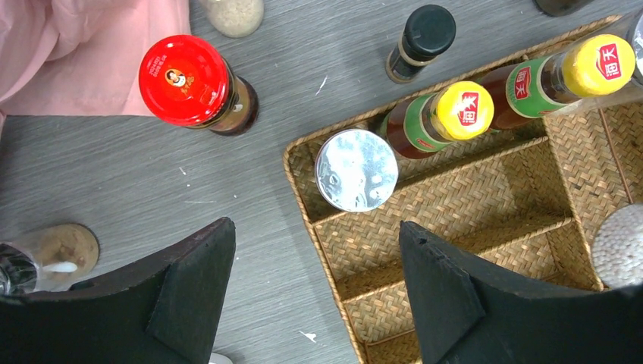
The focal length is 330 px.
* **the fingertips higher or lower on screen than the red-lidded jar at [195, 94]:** lower
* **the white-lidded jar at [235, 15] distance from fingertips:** 0.284 m
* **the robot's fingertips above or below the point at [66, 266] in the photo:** above
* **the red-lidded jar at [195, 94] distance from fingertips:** 0.149 m
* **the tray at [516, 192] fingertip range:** 0.319 m
